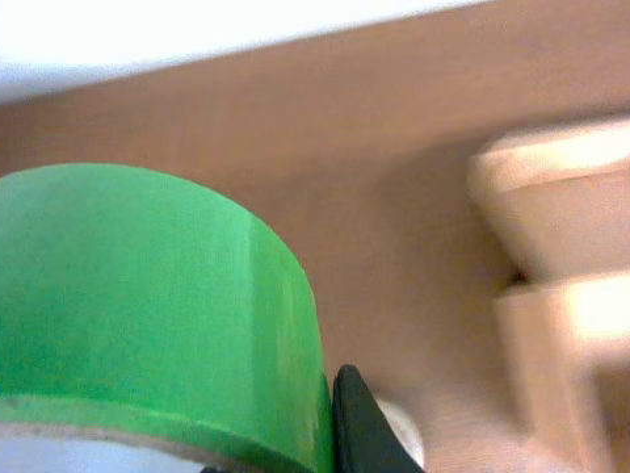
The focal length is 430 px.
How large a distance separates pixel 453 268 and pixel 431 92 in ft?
0.56

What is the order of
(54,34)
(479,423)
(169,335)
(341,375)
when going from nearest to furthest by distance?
(169,335)
(341,375)
(479,423)
(54,34)

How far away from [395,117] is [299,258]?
0.16m

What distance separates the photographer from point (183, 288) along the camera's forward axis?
0.222 ft

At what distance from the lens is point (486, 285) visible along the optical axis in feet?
1.25

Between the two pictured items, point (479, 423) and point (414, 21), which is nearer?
point (479, 423)

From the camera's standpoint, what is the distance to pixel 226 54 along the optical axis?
43.1 centimetres

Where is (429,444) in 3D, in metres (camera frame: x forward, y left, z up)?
(0.368, -0.100, -0.181)

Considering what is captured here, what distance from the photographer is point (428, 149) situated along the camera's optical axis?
40.2cm

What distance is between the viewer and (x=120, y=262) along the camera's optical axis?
0.220 ft

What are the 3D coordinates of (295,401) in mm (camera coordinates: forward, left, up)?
(69, 3, -27)

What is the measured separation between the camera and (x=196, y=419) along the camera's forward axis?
5.4 cm

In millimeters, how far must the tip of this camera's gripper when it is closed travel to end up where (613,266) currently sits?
279

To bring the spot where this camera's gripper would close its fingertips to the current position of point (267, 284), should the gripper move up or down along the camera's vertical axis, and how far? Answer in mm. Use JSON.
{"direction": "up", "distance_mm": 25}

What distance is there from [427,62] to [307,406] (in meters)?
0.41

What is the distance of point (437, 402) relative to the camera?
0.37 meters

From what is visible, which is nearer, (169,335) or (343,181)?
(169,335)

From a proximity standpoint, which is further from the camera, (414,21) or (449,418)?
(414,21)

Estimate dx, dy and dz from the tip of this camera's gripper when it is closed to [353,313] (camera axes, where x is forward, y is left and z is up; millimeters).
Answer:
(293, -36, -36)

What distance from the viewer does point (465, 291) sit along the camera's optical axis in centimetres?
38.3

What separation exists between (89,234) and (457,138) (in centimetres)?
38.4

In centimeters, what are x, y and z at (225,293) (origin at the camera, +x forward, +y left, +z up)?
(7.1, 1.5, -1.0)

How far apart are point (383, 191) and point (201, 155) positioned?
0.18m

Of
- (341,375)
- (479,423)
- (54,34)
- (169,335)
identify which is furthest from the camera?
(54,34)

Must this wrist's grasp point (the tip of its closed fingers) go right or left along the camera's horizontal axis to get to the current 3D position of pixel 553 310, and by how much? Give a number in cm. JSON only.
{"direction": "right", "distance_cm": 16.9}

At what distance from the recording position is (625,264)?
286mm
